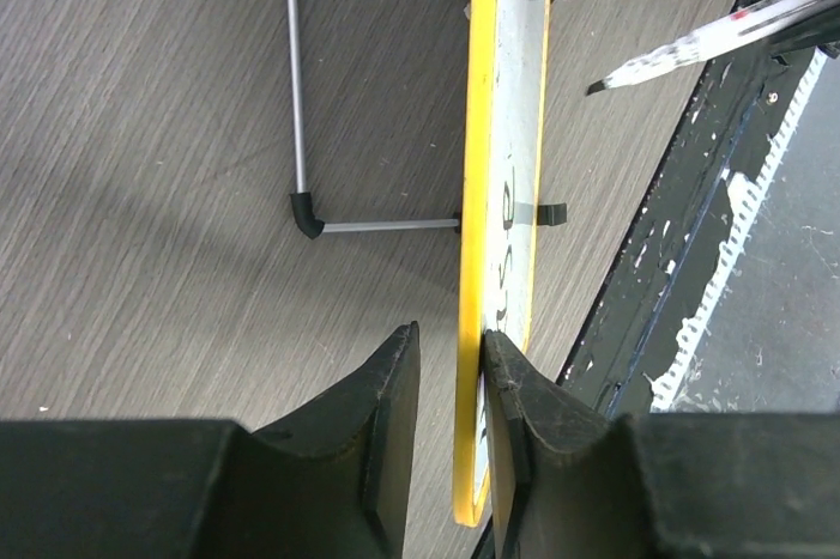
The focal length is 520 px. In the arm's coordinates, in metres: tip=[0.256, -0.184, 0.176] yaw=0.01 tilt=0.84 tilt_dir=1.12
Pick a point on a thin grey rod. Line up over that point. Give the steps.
Thin grey rod: at (297, 105)
Where the gripper would land: (323, 270)
Error right in the image ≈ -0.012 m
Error up in the image ≈ 0.089 m
Image right, in the arm's axes = (cos(yaw), sin(yaw)) = (cos(0.01), sin(0.01)) = (1.000, 0.010)
Image up, in the arm's axes = (-sin(yaw), cos(yaw)) = (-0.010, 1.000)
Move = error right × image right + error up × image up = -0.012 × (1.000, 0.010) + 0.089 × (-0.010, 1.000) = (-0.013, 0.089) m
New position = tip + move = (0.256, -0.184) + (-0.013, 0.089) = (0.243, -0.095) m
Distance to move = √((-0.013)² + 0.089²) = 0.090 m
Lined up before moving (within 0.02 m)? 0.090 ≥ 0.02, so no
